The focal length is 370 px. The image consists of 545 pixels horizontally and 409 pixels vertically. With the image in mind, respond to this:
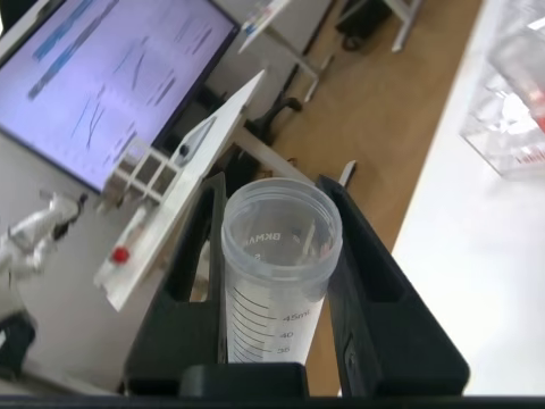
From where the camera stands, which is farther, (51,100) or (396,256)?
(51,100)

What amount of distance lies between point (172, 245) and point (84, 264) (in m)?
1.72

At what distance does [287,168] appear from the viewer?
1.77 m

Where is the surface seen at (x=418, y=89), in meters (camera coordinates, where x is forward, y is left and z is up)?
(1.955, -0.748, 0.595)

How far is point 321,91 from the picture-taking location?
3.05 m

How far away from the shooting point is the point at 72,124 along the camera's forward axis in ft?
8.04

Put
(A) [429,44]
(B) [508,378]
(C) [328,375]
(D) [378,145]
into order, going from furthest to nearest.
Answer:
(A) [429,44] → (D) [378,145] → (C) [328,375] → (B) [508,378]

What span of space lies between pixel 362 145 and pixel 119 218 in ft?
6.52

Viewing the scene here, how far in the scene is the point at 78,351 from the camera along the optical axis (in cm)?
267.4

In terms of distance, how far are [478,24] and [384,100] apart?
1.68 m

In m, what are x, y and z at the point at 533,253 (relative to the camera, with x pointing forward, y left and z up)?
(0.310, -0.207, -0.039)

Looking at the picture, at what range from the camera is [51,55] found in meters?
2.41

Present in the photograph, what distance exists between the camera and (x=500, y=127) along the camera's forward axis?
12.80 inches

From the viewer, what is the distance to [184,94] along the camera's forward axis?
2904 millimetres

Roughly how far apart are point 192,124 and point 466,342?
310.2 cm

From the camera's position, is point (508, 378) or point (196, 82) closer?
point (508, 378)

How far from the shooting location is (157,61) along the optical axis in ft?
9.21

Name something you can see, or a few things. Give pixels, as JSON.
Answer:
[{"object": "clear tube", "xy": [274, 283]}]
